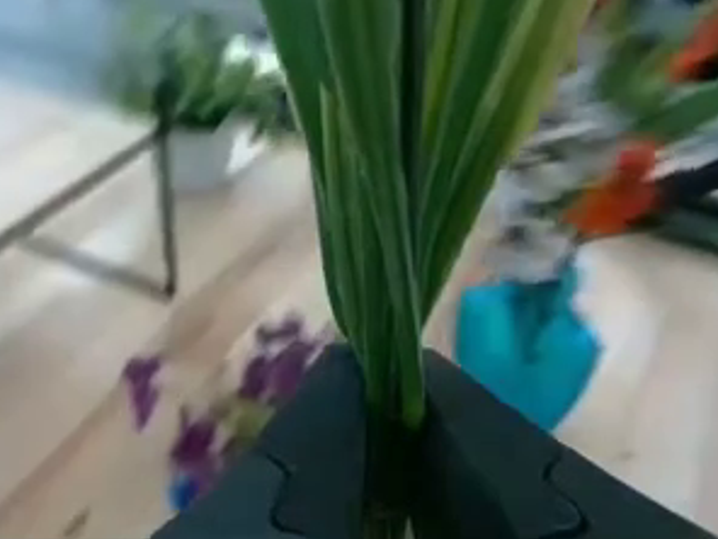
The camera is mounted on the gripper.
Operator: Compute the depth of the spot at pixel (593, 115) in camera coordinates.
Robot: 11.6 in.
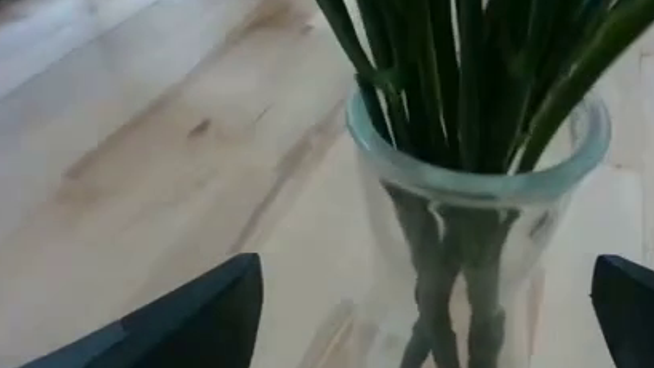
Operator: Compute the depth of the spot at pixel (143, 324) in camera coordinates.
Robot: 3.0 in.
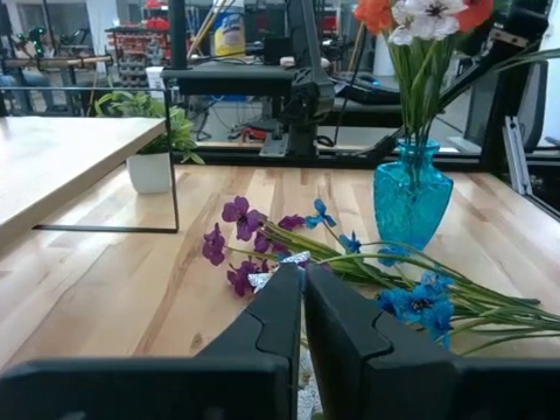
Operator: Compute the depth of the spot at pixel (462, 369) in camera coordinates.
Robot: 1.4 in.
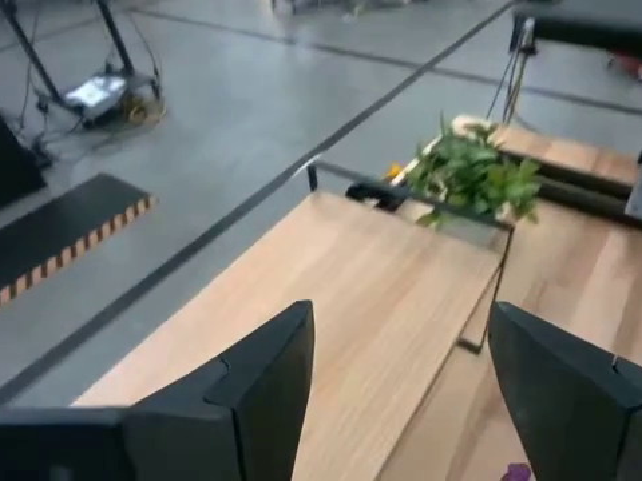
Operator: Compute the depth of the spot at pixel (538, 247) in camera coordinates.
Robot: 25.5 in.
